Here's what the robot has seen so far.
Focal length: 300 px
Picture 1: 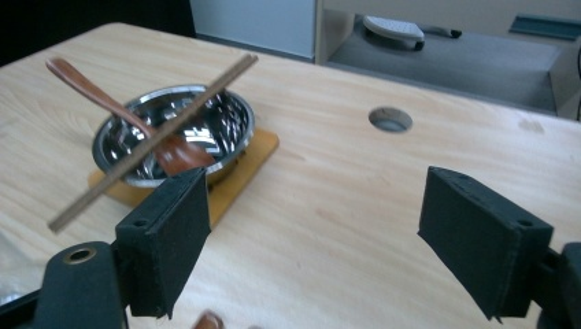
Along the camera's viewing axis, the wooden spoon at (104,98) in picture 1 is 0.270 m out.
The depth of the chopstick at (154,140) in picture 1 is 0.236 m.
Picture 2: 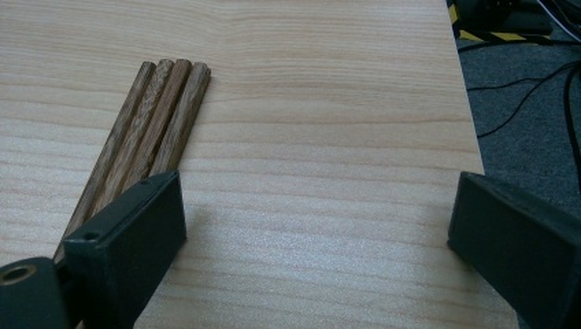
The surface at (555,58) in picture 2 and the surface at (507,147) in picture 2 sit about 0.440 m from each other.
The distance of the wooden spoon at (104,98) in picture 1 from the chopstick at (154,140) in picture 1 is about 0.081 m.
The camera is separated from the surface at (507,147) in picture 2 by 0.830 m.
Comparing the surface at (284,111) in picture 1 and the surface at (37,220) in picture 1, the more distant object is the surface at (284,111) in picture 1.
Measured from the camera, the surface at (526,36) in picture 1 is 1.122 m away.
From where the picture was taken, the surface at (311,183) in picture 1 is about 0.278 m away.
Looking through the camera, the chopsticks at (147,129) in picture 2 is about 0.111 m away.
